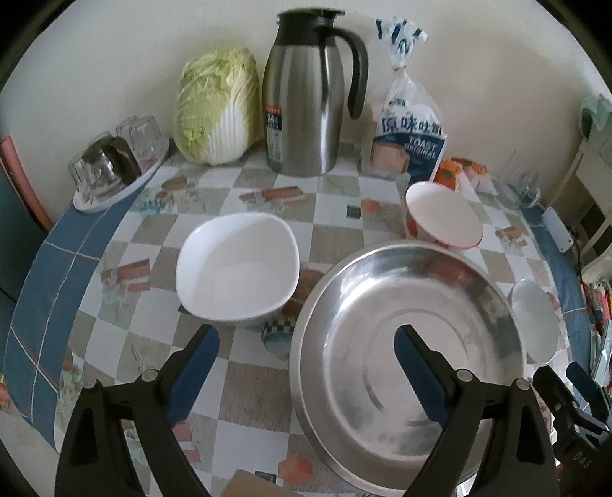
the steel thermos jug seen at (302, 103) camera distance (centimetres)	27.1
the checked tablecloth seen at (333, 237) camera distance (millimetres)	291
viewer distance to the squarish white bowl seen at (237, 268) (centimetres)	26.2
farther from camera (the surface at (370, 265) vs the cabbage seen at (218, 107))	cabbage seen at (218, 107)
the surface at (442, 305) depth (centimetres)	21.1
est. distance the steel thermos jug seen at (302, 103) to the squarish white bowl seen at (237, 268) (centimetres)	23.9
